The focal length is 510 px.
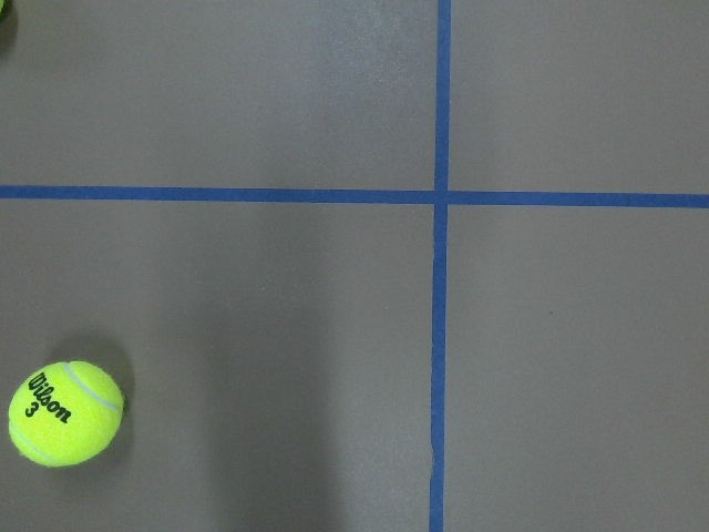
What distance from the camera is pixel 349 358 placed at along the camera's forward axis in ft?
1.25

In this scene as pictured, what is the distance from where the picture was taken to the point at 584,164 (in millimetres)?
383

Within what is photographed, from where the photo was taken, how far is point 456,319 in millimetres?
381

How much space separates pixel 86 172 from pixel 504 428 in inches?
14.59

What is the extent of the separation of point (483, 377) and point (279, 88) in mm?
268

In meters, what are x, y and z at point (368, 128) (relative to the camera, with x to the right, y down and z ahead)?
(0.010, -0.104, 0.389)

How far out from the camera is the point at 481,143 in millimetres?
386

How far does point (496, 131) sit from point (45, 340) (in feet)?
1.24

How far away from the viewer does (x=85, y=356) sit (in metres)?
0.39

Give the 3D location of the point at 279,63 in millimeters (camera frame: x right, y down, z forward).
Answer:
(-58, -154, 393)

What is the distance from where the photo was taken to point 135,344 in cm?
38.6

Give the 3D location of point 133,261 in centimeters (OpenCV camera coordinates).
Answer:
(-16.8, -0.2, 38.9)

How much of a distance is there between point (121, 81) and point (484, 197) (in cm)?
29.3

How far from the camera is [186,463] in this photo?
1.252 ft

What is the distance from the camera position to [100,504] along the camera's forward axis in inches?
15.04

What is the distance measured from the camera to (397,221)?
0.39m

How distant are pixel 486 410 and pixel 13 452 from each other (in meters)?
0.36

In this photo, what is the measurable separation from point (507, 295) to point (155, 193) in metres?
0.28
